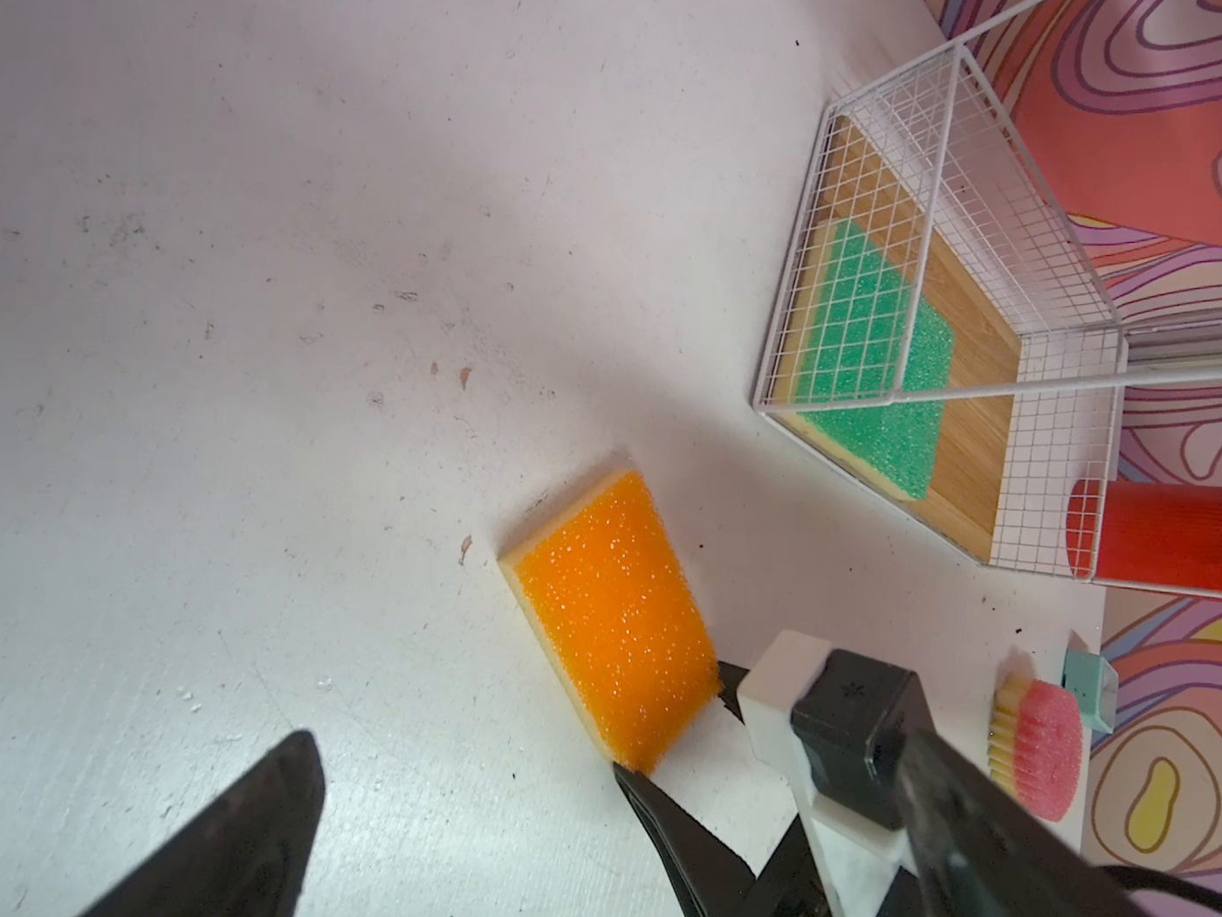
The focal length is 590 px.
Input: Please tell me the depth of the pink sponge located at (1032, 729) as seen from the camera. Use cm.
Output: 47.5cm
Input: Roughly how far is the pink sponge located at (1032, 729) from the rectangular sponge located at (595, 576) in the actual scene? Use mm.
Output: 449mm
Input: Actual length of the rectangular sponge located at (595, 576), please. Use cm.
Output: 11.8cm
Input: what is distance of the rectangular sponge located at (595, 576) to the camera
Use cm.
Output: 24.8cm
